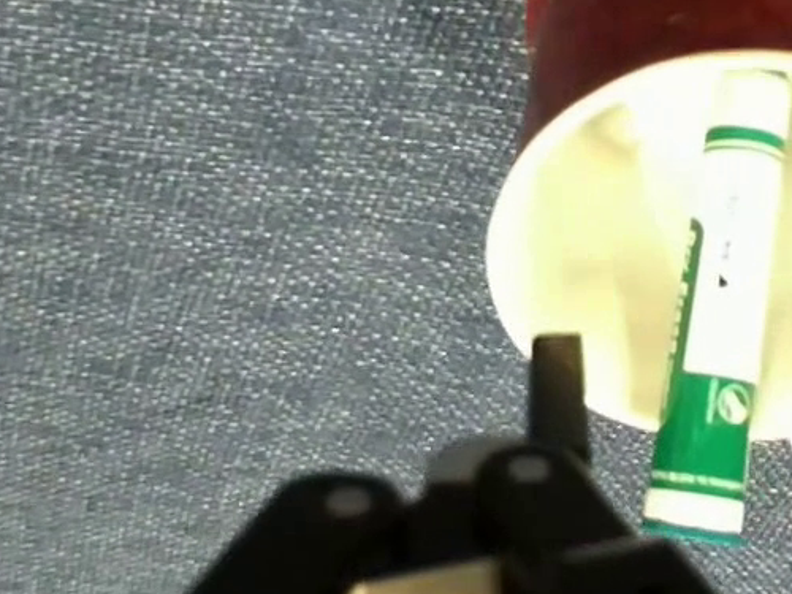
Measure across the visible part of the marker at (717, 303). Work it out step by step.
True size ≈ 1.6 cm
Edge pixels: (679, 299), (766, 309)
Apparent size = √((766 − 679)² + (309 − 299)²) = 88 px
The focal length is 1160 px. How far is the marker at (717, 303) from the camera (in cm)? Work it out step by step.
Depth = focal length × true size ÷ apparent size = 1160 × 1.6 ÷ 88 = 21.1 cm
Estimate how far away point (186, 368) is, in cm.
36.7
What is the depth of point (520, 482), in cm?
12.1
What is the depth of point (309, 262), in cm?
33.4
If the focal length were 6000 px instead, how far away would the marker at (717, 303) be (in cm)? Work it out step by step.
Depth = focal length × true size ÷ apparent size = 6000 × 1.6 ÷ 88 = 109.1 cm
